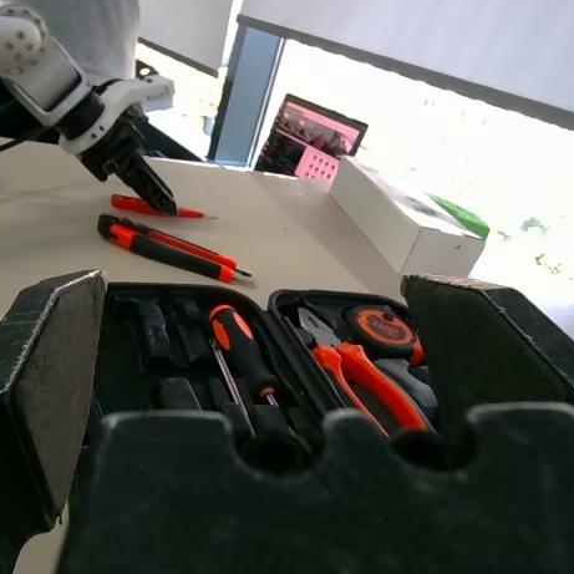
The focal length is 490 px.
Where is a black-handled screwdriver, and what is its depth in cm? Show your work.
Pixel: (233, 334)
Opposite edges: (229, 365), (260, 349)
Size in the image = √((260 - 229)² + (365 - 349)²) = 35 px
Actual size ≈ 2.4 cm
Distance = focal length · actual size / size in the image = 490 · 2.4 / 35 = 33.6 cm
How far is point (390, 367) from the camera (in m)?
0.35
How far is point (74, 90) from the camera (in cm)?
42.3
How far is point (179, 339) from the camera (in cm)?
33.7
